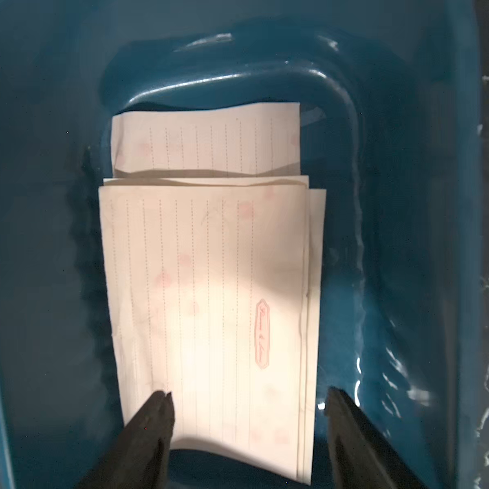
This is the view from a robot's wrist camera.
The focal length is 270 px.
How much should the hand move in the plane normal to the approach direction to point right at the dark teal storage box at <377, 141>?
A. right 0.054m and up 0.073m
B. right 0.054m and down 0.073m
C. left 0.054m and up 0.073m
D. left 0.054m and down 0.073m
A
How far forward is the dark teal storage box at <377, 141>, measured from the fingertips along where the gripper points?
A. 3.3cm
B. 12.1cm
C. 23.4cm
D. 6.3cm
D
